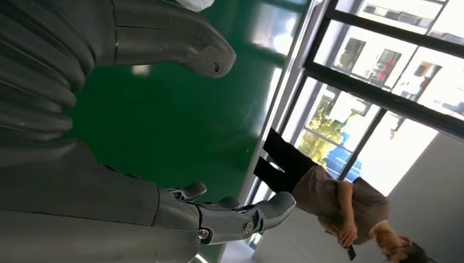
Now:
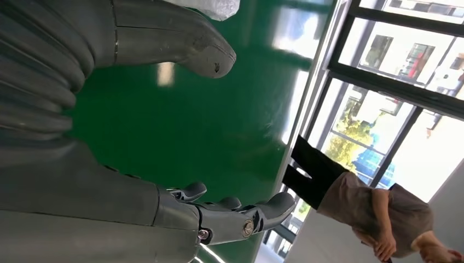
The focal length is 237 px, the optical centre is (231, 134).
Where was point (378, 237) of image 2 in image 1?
[341, 226]
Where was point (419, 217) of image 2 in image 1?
[377, 208]
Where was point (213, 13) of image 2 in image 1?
[192, 4]
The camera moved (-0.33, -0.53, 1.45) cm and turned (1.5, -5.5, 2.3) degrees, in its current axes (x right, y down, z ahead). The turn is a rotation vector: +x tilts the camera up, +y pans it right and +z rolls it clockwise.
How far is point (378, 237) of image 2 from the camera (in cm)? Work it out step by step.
Same point in image 1: (341, 226)
Lens distortion: small
Without the rotation = (341, 226) rotated by (-1.5, 5.5, -2.3) degrees = (375, 233)
Disparity in y = 233 − 237 = -4 px, too small to triangulate
Depth ≈ 113.3 cm
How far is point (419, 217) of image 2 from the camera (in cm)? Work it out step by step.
Same point in image 1: (377, 208)
Lens distortion: small
Without the rotation = (377, 208) rotated by (-1.5, 5.5, -2.3) degrees = (415, 213)
Disparity in x = 415 − 419 = -4 px, too small to triangulate
Depth ≈ 113.5 cm
